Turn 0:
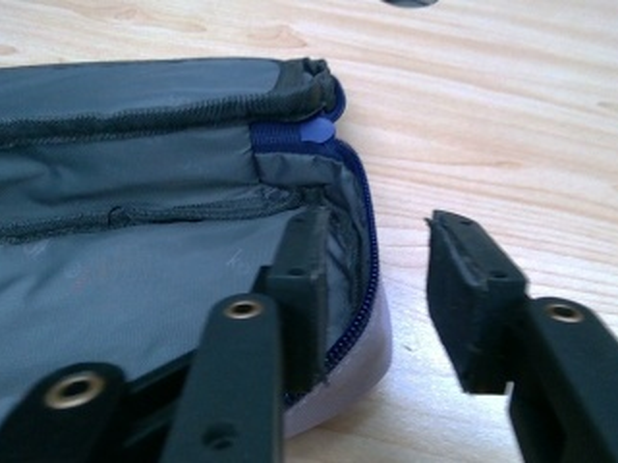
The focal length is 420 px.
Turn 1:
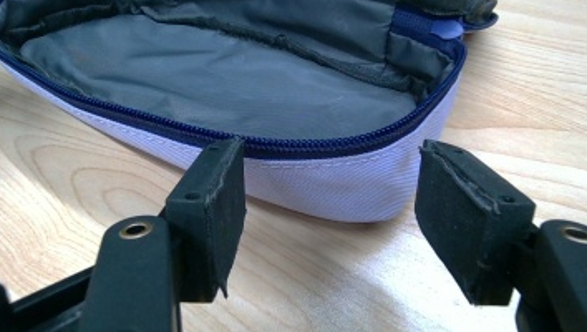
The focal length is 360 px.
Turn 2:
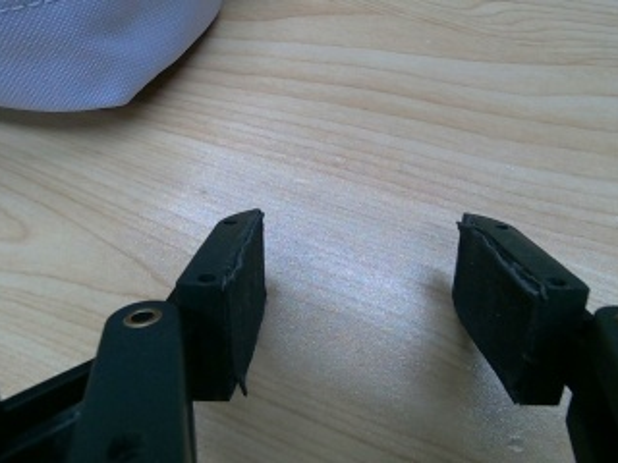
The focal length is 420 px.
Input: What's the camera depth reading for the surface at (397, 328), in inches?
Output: Approximately 4.1 in
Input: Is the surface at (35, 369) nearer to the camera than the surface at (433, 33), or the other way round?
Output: The surface at (35, 369)
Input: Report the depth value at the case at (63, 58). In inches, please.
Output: Approximately 4.4 in
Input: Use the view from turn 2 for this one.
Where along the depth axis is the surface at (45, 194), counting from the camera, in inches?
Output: Approximately 5.0 in
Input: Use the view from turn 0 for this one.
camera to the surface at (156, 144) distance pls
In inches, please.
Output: Approximately 7.4 in
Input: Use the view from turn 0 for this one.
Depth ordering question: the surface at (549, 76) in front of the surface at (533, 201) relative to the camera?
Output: No
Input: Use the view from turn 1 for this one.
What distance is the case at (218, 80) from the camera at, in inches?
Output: Approximately 7.4 in
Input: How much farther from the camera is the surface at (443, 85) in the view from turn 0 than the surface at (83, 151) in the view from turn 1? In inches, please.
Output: 2.5 in
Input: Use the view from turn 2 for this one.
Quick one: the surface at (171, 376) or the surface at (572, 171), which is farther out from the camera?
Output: The surface at (572, 171)
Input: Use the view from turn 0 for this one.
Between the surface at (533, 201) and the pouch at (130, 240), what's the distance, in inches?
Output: Approximately 7.1 in
